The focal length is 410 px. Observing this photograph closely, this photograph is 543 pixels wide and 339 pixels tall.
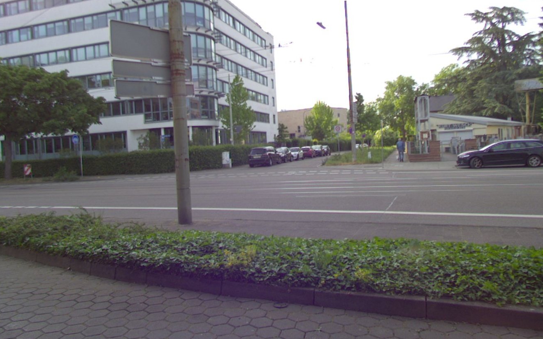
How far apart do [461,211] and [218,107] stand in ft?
120

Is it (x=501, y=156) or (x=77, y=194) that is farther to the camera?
(x=501, y=156)

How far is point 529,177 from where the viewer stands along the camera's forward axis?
15.9 metres

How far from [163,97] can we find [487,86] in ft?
231

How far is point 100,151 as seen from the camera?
1583 inches

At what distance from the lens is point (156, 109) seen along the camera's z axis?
4740 cm

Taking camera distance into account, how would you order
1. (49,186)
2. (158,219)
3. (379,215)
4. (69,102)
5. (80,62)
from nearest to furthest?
(379,215)
(158,219)
(49,186)
(69,102)
(80,62)

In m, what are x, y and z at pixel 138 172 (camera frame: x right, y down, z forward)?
(-10.64, 0.25, 32.68)

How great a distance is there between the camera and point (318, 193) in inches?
579

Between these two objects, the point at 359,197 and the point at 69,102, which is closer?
the point at 359,197

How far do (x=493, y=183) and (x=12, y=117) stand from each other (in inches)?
1257

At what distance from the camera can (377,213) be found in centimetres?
1014

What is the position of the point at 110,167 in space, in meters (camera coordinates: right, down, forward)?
(-13.17, -0.13, 33.48)

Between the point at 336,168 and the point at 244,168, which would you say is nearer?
the point at 336,168

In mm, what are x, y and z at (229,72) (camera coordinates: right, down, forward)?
(-5690, -12714, 54509)

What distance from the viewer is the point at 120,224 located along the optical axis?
10234 mm

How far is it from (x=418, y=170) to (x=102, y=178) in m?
23.2

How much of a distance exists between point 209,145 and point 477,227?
31.4 metres

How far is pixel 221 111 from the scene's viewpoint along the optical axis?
5172 cm

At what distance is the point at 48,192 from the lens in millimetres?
21942

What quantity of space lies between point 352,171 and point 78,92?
72.4 ft

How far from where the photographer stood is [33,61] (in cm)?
4569

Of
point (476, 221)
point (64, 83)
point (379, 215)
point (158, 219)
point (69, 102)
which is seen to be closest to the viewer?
point (476, 221)
